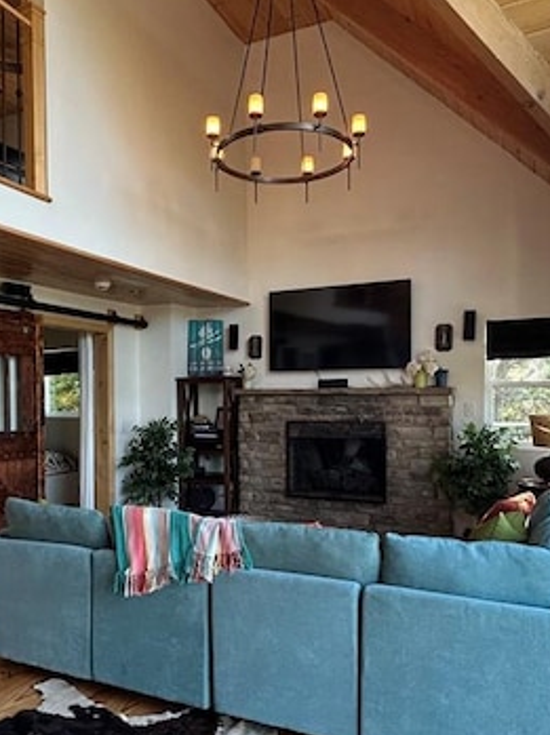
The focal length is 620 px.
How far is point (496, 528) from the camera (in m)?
2.59
